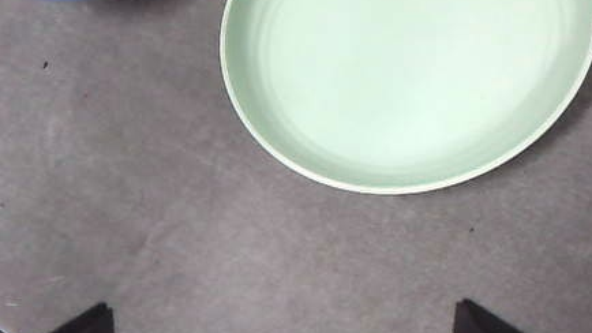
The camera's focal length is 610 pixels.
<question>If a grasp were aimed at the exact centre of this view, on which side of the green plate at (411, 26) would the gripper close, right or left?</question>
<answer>left</answer>
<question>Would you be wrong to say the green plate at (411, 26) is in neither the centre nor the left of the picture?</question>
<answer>no</answer>
